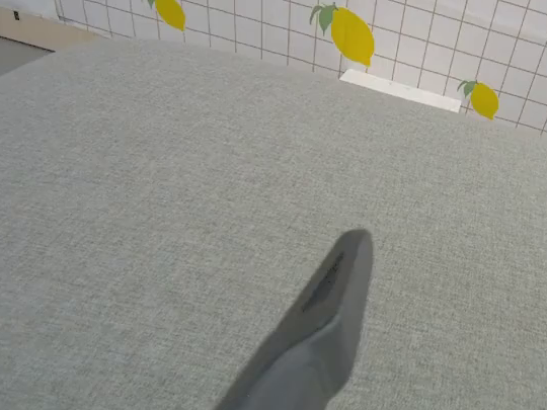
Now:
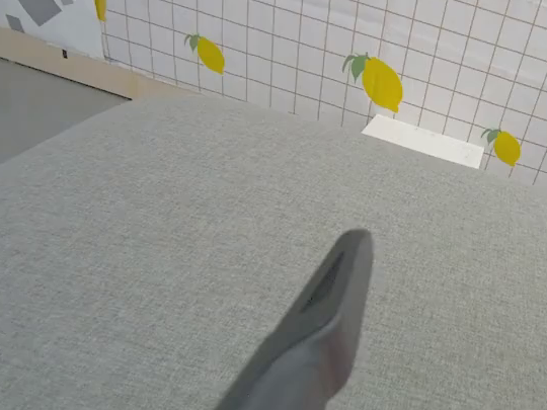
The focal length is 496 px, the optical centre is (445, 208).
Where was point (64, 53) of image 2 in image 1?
[15, 14]
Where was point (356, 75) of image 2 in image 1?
[324, 27]
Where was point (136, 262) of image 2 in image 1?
[69, 203]
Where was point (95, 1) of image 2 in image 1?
out of view
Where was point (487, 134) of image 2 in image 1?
[464, 86]
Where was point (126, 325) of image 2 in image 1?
[56, 266]
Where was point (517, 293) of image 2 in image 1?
[487, 226]
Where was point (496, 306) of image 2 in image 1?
[465, 239]
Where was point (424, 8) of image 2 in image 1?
out of view
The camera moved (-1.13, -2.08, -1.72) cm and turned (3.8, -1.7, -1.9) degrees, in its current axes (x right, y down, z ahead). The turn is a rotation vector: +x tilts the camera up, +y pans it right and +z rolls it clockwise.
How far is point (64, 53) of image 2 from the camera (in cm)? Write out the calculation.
Same point in image 1: (15, 14)
Lens distortion: too large to triangulate
Depth ≈ 98.5 cm
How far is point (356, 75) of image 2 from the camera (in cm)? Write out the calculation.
Same point in image 1: (324, 27)
Lens distortion: small
Corrected for the turn = (324, 27) rotated by (-3.8, 1.7, 1.9) degrees = (347, 61)
Parallax in y = 61 − 75 = -14 px
Pixels from centre = 61 − 208 = -147 px
Depth = (focal length × move down − pixels from centre × move ahead) / parallax = (496 × (-2.08) − (-147) × (-1.72)) / (-14) = (-1031.68 − 252.84) / (-14) = -1284.52 / (-14) = 91.8 cm
